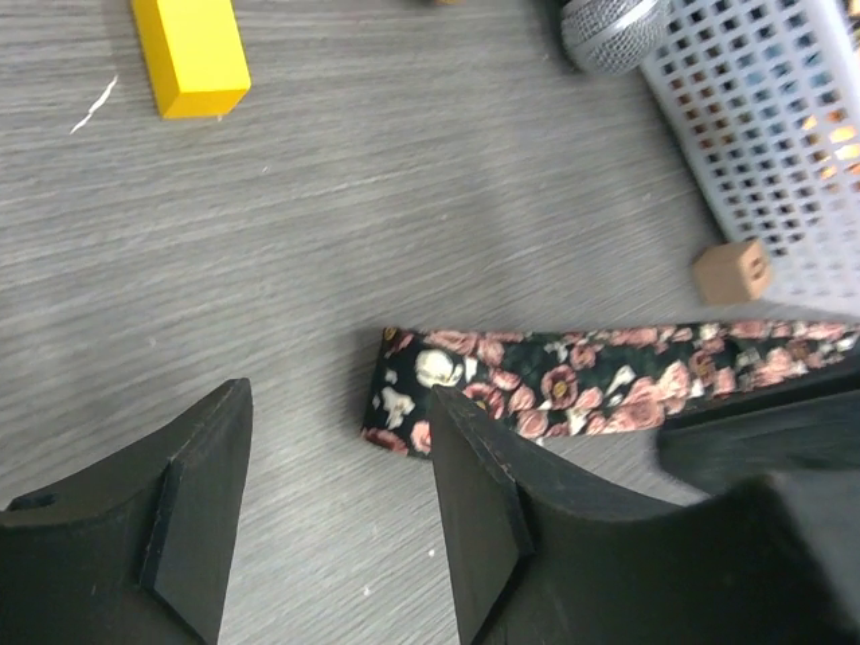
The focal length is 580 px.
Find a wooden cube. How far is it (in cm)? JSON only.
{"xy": [734, 268], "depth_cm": 34.9}
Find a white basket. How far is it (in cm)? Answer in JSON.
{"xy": [765, 93], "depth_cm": 29.9}
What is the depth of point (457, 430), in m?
0.108
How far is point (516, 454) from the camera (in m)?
0.093
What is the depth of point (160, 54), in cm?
18.7
